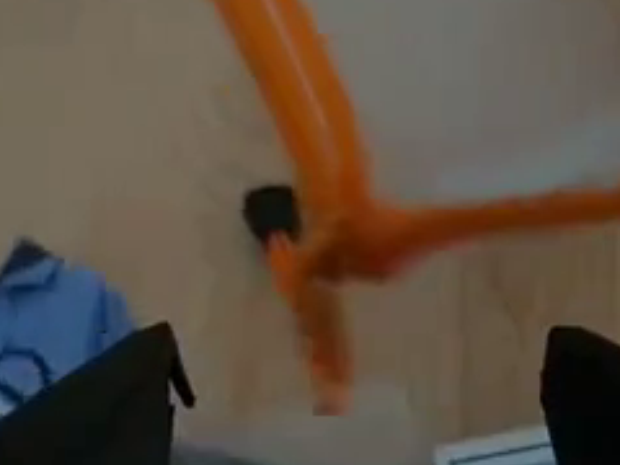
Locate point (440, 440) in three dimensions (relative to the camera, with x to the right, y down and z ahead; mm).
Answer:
(27, 43, 174)

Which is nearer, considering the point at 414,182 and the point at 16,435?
the point at 16,435

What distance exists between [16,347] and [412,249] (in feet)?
0.291

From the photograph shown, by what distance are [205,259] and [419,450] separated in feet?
0.205

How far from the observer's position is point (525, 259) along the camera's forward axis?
19.4cm

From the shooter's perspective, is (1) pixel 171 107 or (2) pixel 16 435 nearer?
(2) pixel 16 435

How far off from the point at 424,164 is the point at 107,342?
87 mm

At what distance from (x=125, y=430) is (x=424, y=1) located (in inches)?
6.89

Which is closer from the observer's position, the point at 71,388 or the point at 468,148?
the point at 71,388

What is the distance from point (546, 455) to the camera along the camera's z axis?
0.511 ft

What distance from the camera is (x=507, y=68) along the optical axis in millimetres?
219

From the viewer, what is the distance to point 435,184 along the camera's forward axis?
0.203 metres

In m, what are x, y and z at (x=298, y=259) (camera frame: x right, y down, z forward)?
(-0.003, 0.006, 0.190)

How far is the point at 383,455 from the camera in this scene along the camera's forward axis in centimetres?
17.2

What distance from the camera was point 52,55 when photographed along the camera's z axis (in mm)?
215

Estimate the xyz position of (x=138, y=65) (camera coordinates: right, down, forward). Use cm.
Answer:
(-4.4, -4.3, 21.5)

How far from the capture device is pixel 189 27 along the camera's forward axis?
0.221 metres

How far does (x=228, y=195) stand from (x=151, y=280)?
0.028 metres

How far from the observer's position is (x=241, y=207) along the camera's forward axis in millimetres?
197

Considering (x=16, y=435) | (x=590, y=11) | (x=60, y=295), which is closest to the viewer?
(x=16, y=435)

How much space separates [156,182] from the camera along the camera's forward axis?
0.199 metres

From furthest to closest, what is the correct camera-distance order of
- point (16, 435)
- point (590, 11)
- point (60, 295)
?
point (590, 11), point (60, 295), point (16, 435)

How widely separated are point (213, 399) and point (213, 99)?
0.253 ft
